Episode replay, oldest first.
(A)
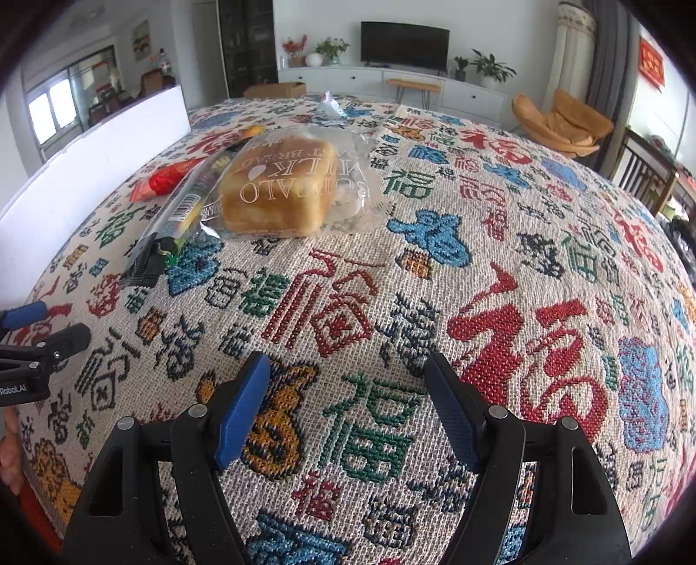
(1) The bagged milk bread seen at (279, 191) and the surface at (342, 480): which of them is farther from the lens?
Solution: bagged milk bread seen at (279, 191)
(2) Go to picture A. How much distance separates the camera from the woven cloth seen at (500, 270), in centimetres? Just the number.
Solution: 15.9
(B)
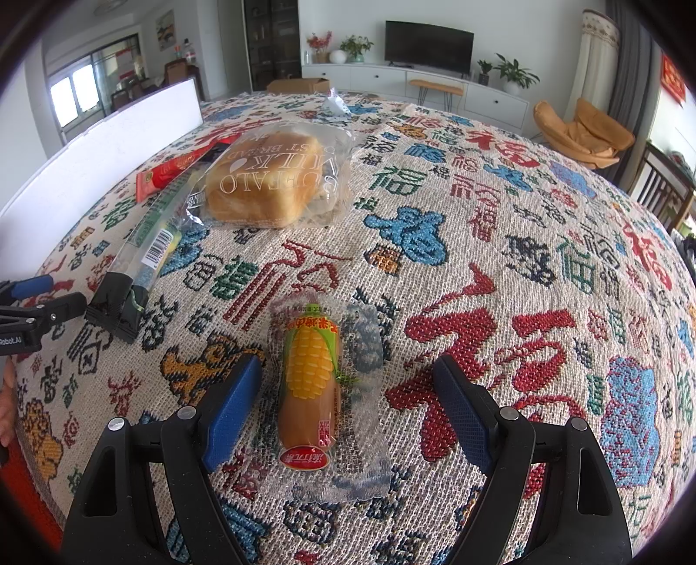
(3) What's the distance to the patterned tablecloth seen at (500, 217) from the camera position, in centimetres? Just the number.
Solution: 18.9
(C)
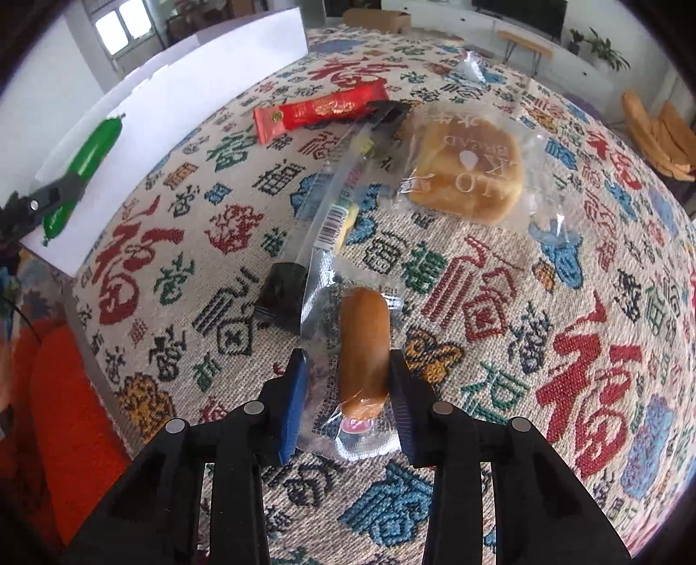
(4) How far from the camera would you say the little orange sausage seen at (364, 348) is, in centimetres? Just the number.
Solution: 10.8
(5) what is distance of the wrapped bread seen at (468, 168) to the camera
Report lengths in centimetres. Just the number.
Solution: 13.1
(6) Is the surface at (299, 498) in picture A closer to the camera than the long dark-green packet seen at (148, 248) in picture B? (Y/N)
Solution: Y.
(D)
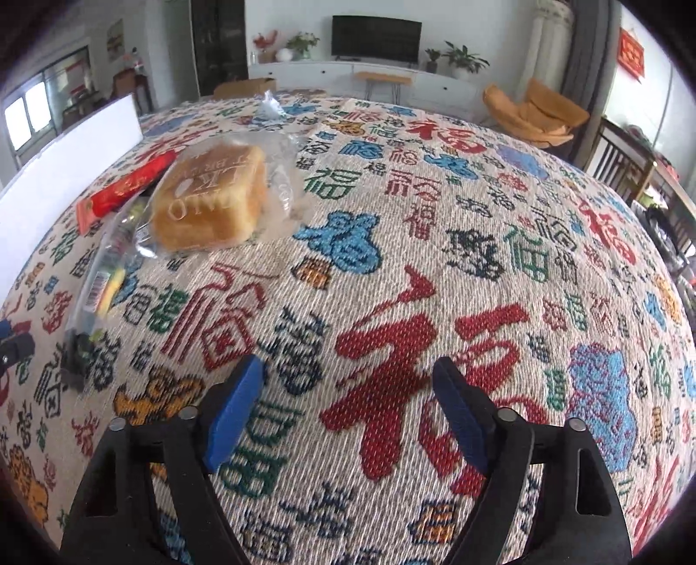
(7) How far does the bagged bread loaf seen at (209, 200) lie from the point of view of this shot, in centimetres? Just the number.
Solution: 12.9
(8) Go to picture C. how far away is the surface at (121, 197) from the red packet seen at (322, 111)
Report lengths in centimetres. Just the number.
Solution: 24.7
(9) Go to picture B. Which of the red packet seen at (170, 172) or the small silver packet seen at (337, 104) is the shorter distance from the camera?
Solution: red packet
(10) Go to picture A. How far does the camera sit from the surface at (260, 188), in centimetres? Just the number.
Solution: 14.1
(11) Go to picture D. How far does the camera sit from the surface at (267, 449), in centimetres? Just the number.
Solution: 9.5
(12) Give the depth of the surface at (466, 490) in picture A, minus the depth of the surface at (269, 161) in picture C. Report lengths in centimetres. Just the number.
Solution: -13.2
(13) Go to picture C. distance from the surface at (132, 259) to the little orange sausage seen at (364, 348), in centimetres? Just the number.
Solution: 22.4
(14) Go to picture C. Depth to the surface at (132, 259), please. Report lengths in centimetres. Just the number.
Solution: 19.0
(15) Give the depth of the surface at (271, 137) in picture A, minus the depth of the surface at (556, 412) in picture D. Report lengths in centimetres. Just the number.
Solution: 7.1
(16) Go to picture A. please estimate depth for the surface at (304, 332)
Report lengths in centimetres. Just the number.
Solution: 13.1
